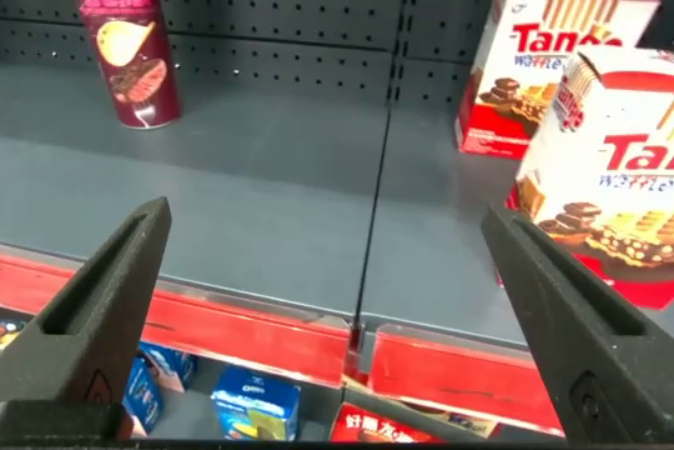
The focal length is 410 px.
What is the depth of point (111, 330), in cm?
8.3
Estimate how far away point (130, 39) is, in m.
0.355
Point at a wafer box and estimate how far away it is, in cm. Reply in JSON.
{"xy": [627, 175], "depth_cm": 19.4}
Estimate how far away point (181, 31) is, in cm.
46.2
